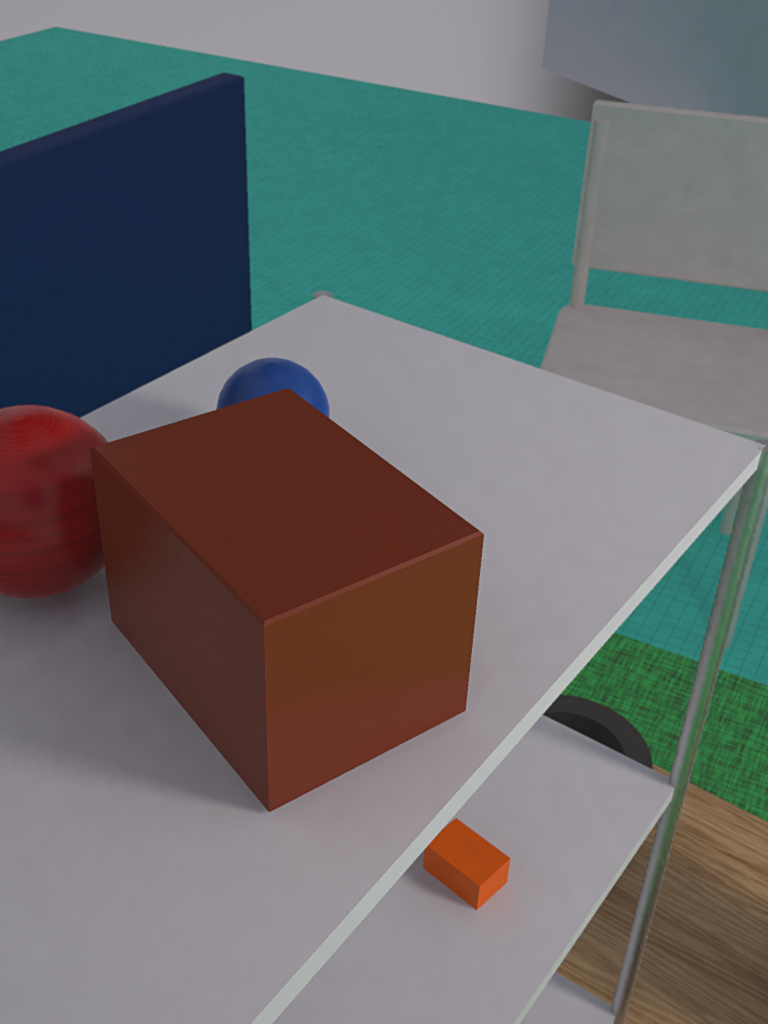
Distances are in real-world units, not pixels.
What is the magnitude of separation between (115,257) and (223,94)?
0.331 m

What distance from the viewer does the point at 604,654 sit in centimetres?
91.2

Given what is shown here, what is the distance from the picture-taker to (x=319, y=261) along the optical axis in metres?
3.598

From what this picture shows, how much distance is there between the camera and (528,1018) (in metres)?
0.644

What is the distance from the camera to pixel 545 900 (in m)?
0.487

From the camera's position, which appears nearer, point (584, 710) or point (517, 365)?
point (517, 365)

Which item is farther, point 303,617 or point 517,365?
point 517,365

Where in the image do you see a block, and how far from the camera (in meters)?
(466, 863), 0.482 meters

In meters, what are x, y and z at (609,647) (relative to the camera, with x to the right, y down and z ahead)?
(0.179, 0.108, 0.919)

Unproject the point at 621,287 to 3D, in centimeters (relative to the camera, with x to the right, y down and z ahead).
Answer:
(72.2, -68.2, 351.6)

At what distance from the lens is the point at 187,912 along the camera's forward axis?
0.260 metres

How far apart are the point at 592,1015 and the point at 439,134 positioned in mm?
4494

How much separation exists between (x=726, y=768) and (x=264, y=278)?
2864 mm

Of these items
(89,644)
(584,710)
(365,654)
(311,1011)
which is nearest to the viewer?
(365,654)

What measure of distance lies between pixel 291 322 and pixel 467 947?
0.275 metres

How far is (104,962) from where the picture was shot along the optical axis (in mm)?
249

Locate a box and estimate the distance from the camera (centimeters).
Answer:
(287,588), 26.0 centimeters

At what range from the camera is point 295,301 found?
334.6 cm

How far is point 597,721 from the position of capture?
30.78 inches
